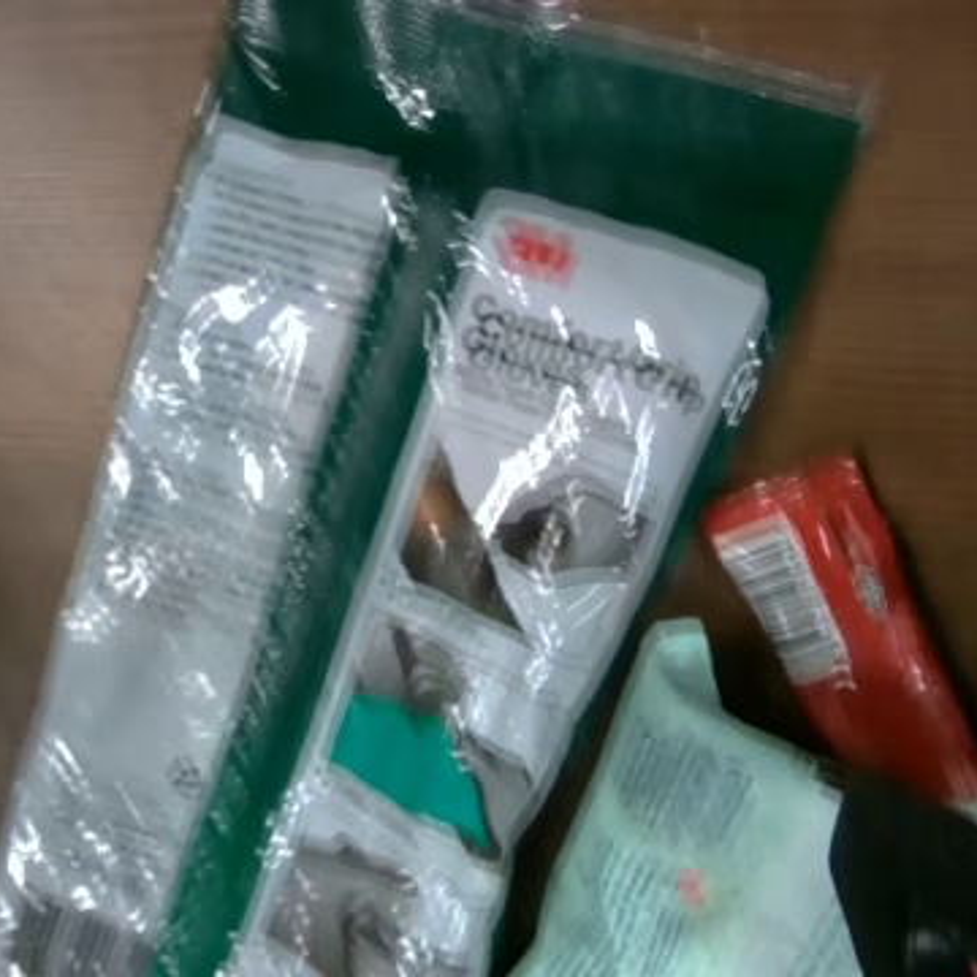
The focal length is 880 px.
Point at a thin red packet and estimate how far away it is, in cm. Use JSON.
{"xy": [801, 538], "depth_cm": 18.3}
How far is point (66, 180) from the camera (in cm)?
21.9
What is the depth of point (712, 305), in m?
0.177
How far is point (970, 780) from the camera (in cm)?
17.8
